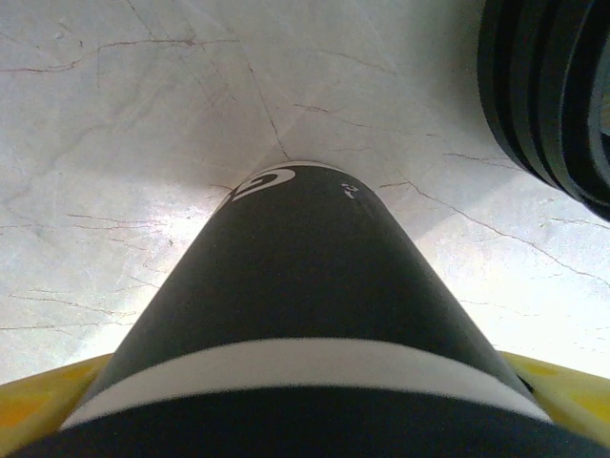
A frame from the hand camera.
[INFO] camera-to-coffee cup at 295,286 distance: 6.0cm
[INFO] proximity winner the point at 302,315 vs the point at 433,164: the point at 302,315
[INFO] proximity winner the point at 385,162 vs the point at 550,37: the point at 550,37
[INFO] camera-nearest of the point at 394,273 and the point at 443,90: the point at 394,273
